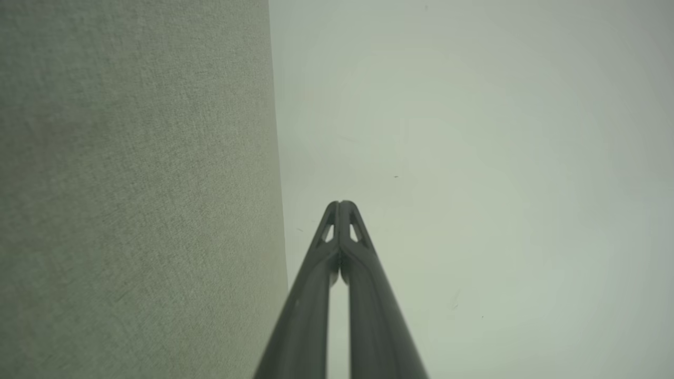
**I want the one farther from the camera, the spot at 353,33 or the spot at 429,281.**
the spot at 429,281

**which one is more distant the spot at 342,49 or the spot at 608,308**
the spot at 608,308

**the camera and the spot at 297,220 more than 1400mm apart?**
no

**Of the spot at 434,21 and the spot at 416,194, which has the smaller depth?**
the spot at 434,21

